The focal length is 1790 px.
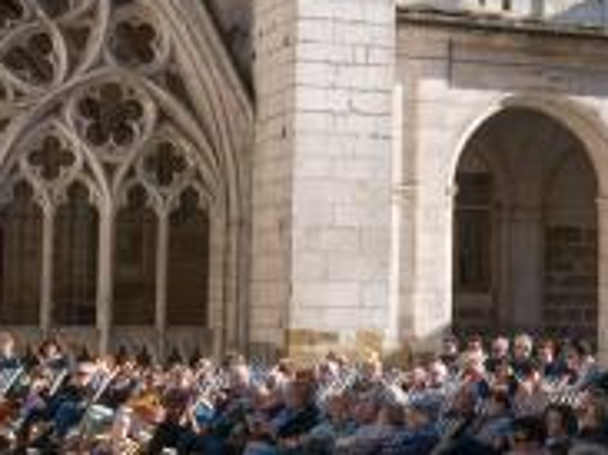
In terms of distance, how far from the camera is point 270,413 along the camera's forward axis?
41.0ft

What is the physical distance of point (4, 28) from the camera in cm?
1769

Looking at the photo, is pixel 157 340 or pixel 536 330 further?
pixel 536 330

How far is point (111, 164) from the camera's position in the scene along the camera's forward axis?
1786 cm

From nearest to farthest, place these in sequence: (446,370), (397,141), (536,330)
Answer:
(446,370)
(397,141)
(536,330)

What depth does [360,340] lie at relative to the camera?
55.0 ft

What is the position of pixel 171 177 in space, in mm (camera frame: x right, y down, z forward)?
(-1303, -498, 18256)

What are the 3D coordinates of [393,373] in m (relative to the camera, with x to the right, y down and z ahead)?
(0.76, 1.24, 15.26)

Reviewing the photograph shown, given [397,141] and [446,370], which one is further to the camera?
[397,141]

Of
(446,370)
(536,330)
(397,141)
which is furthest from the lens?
(536,330)

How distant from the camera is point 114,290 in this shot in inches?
753

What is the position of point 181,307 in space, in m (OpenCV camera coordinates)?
(-1.24, 0.81, 18.75)

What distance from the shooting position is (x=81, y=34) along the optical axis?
1798cm

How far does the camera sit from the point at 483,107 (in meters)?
18.3

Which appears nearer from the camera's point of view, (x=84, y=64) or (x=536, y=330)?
(x=84, y=64)

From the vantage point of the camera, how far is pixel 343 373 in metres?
15.0

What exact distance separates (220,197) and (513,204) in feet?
17.4

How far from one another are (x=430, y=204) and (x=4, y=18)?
4.76 meters

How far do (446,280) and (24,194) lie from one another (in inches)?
168

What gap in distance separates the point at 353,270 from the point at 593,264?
255 inches

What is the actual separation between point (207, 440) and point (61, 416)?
9.67 ft

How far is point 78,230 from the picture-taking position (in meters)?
20.1

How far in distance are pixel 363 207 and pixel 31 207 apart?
15.7 ft
